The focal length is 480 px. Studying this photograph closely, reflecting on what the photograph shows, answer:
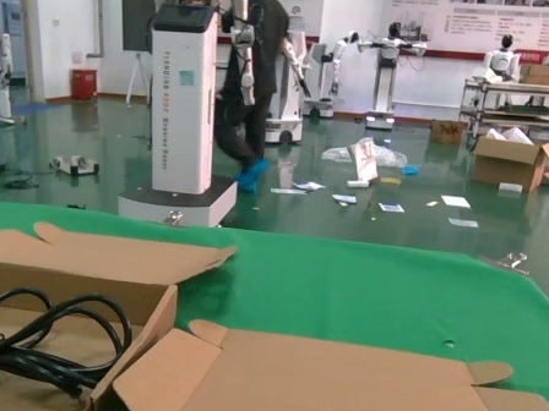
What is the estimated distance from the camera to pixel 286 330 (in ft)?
1.695

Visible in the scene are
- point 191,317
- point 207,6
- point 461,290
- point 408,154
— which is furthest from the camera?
point 408,154

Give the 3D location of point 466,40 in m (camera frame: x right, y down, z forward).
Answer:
(2.521, -2.168, 6.473)

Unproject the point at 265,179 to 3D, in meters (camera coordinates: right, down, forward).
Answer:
(-0.082, -0.222, 4.133)

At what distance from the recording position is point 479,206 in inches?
151.29

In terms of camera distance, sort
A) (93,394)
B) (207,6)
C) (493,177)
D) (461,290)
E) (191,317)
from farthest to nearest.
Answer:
(493,177), (207,6), (461,290), (191,317), (93,394)

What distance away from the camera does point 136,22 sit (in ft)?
21.468

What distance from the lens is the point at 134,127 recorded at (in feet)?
19.330

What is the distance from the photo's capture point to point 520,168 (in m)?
4.351

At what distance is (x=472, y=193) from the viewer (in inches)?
164.85

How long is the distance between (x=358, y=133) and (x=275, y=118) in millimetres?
1369

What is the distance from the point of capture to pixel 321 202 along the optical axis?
365.1 centimetres

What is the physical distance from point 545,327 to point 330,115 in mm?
6378

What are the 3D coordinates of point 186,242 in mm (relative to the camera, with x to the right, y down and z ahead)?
(-134, 57, 728)

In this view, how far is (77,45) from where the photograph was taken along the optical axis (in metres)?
6.647

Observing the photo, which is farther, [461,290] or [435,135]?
[435,135]

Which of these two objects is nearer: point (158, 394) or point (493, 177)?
point (158, 394)

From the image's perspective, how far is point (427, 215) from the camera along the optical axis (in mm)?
3506

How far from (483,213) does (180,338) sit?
3.651 m

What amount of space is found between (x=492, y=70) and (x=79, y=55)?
18.070ft

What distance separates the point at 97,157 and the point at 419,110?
4.362m

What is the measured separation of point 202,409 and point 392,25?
681.2 centimetres
